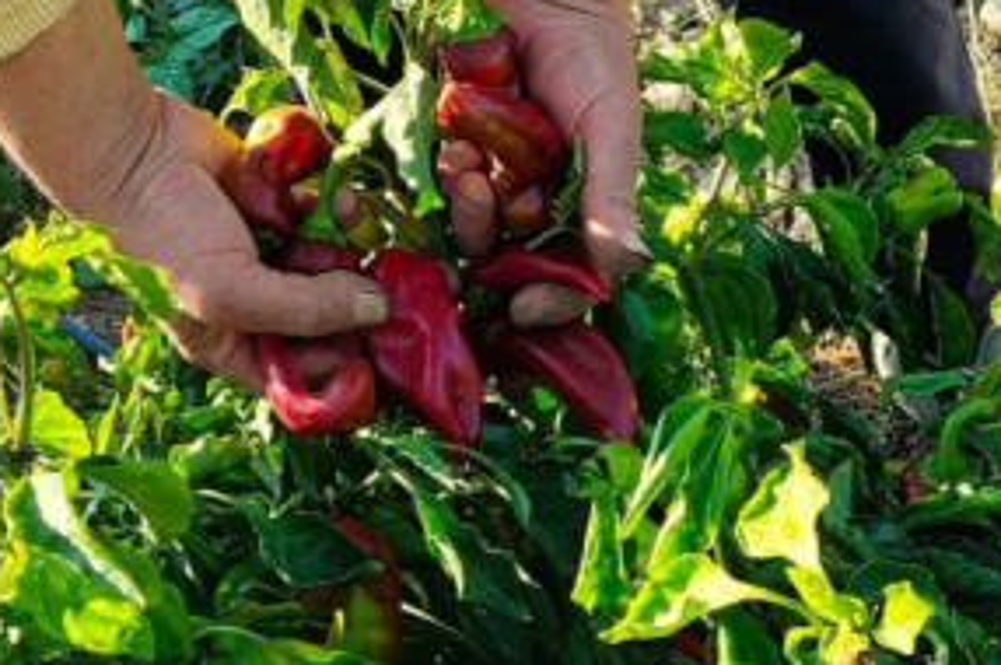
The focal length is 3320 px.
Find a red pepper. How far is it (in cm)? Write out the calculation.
Position in the image: (425, 344)
Endpoints: (390, 250), (467, 446)
Size in pixels = sqrt((467 - 390)^2 + (446 - 250)^2) = 211 px
Physical size: about 8.1 cm
Distance from the camera = focal length * physical size / size in pixels = 3320 * 8.1 / 211 = 127.5 cm
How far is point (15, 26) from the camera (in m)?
1.234
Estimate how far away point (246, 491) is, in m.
1.343
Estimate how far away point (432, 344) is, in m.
1.280
